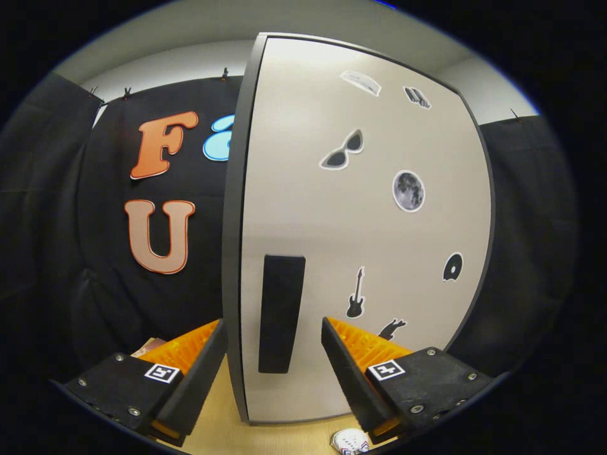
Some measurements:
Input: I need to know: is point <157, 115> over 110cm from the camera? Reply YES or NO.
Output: NO
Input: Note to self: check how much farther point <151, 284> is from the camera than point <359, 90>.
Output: 35.7cm farther.
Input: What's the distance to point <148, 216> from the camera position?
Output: The camera is 53.0cm from point <148, 216>.
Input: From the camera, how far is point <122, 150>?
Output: About 49.6cm from the camera.
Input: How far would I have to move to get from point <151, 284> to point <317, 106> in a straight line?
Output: That's roughly 72.4cm.
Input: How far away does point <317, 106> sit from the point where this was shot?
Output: 17.2cm or so.
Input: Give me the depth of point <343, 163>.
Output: The depth is 18.1cm.
